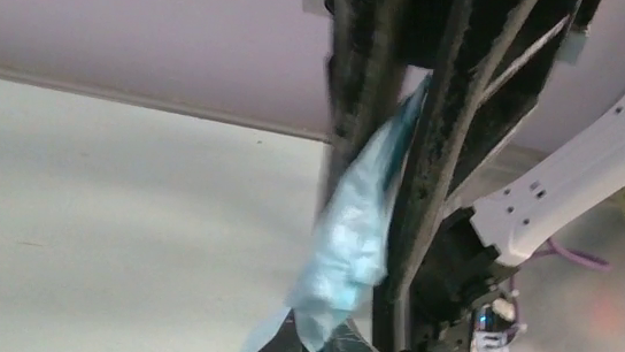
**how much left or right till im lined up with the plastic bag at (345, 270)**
0.5 centimeters right

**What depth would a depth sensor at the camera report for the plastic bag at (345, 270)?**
9.3 centimeters

